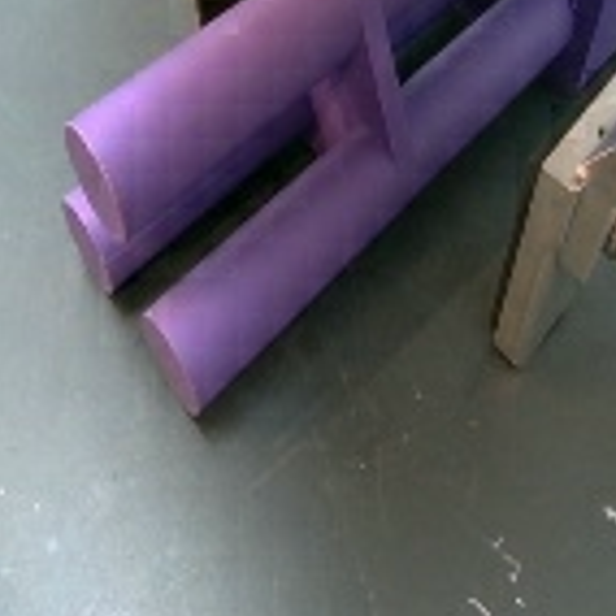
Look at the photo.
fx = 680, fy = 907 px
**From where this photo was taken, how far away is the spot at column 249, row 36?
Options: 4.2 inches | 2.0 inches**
4.2 inches

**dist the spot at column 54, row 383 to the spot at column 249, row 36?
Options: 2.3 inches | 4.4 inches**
2.3 inches

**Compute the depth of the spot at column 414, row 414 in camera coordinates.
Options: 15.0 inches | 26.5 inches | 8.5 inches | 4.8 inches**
4.8 inches

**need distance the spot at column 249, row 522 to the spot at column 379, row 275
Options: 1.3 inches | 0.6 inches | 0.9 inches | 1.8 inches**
1.8 inches

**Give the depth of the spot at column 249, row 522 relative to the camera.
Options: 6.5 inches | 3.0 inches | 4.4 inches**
4.4 inches

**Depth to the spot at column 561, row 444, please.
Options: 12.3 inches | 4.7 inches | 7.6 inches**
4.7 inches

